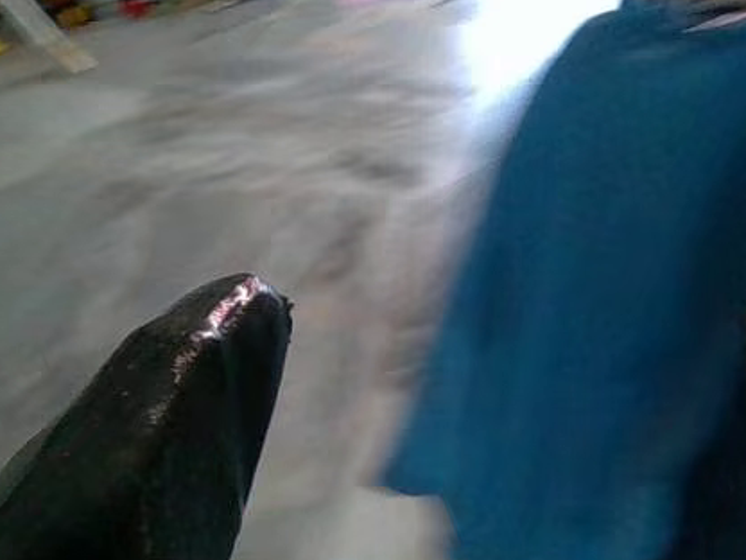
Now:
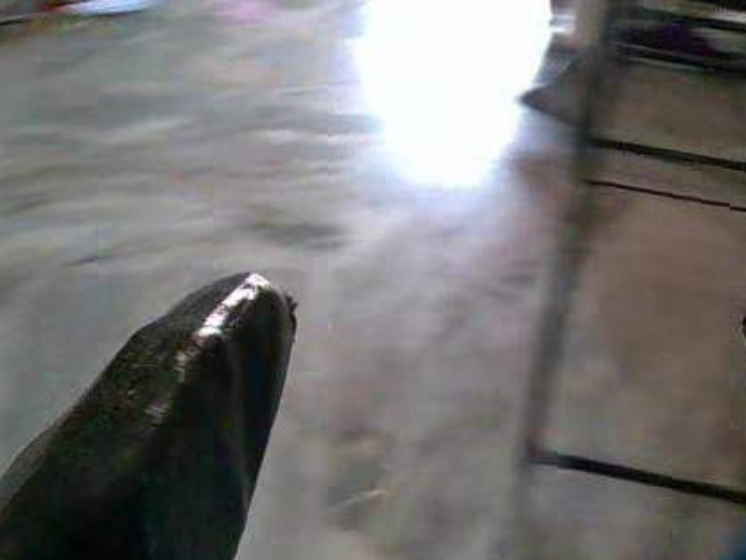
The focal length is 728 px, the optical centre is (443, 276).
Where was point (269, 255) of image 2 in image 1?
[354, 186]
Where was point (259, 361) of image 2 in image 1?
on the gripper
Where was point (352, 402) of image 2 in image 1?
[410, 301]
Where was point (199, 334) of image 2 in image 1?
on the gripper
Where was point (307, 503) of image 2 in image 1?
[362, 369]
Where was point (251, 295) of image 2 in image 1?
on the gripper
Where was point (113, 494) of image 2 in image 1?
on the gripper
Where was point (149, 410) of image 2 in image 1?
on the gripper
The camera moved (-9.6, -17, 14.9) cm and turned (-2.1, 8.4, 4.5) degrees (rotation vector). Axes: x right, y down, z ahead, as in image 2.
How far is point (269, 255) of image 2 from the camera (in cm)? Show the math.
Match in image 1: (354, 186)
Lens distortion: small
Corrected for the turn = (354, 186) rotated by (2.1, -8.4, -4.5) degrees = (234, 167)
Parallax in y = 167 − 255 = -88 px
Pixels from centre = 167 − 276 = -109 px
Depth = (focal length × move down − pixels from centre × move ahead) ÷ parallax = (728 × (-17) − (-109) × 14.9) ÷ (-88) = (-12376 − (-1624.1)) ÷ (-88) = -10751.9 ÷ (-88) = 122.2 cm
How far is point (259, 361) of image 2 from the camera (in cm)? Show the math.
Match in image 1: it moves with the camera, so can't triangulate
Depth by eye ≈ 9.1 cm
